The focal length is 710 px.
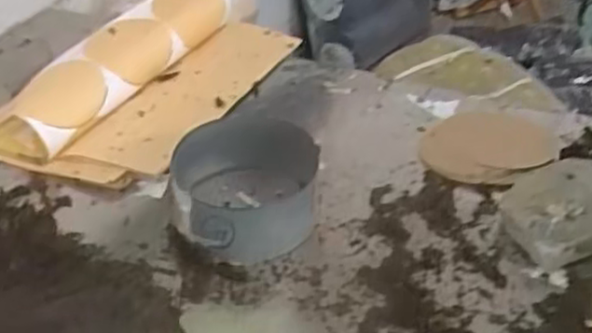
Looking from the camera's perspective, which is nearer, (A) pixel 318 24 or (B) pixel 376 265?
(B) pixel 376 265

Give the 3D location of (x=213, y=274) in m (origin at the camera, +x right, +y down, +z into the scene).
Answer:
(-0.098, 0.129, 0.844)

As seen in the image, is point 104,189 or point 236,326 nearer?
point 236,326

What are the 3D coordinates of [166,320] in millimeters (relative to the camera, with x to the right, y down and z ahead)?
(-107, 127, 583)

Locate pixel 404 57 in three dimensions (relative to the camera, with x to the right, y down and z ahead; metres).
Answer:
(0.221, -0.223, 1.461)

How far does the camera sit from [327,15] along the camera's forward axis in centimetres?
225.4

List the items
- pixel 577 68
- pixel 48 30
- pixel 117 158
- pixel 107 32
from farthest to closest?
pixel 577 68
pixel 48 30
pixel 107 32
pixel 117 158

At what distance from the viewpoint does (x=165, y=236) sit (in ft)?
2.903

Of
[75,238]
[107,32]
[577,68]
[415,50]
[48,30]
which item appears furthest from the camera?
[577,68]

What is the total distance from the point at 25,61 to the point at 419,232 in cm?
78.1

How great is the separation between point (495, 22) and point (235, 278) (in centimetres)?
202.7

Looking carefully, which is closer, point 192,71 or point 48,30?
point 192,71

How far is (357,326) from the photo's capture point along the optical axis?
0.779 meters

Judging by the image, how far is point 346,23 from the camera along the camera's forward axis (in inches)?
85.41

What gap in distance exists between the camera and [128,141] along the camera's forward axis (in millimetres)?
1017

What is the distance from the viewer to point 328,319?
0.790 m

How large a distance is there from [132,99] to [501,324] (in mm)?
638

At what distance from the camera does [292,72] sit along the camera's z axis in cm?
119.0

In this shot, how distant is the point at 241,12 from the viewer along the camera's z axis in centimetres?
152.1

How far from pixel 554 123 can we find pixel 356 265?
0.398 meters

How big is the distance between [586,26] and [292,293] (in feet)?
6.192

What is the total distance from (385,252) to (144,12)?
647mm

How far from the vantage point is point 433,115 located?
1100 millimetres
